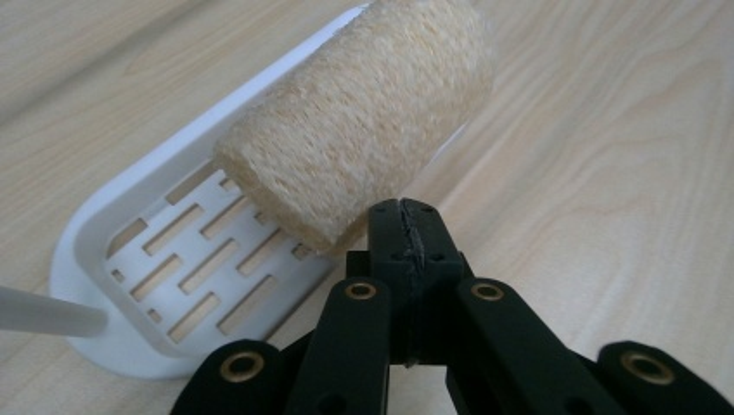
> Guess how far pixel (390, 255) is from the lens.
~7.8 cm.
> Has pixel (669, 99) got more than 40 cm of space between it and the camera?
No.
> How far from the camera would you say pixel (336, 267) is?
~12.5 cm.
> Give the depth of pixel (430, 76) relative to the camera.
~10.0 cm.
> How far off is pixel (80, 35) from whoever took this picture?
~15.2 cm.
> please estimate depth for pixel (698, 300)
~13.4 cm.
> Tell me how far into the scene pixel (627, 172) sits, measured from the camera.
~15.1 cm.
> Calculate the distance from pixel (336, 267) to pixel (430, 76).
~6.6 cm.
